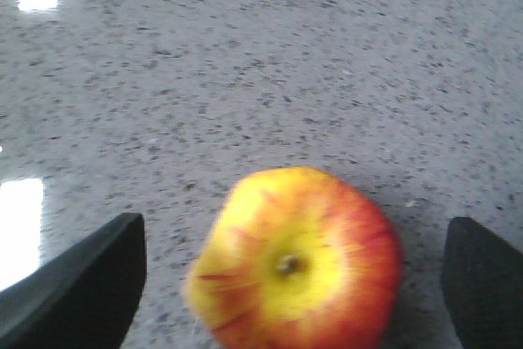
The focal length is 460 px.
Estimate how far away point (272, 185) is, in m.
0.14
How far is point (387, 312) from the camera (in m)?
0.14
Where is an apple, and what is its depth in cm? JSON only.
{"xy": [299, 273], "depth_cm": 13.7}
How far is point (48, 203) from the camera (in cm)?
20.3
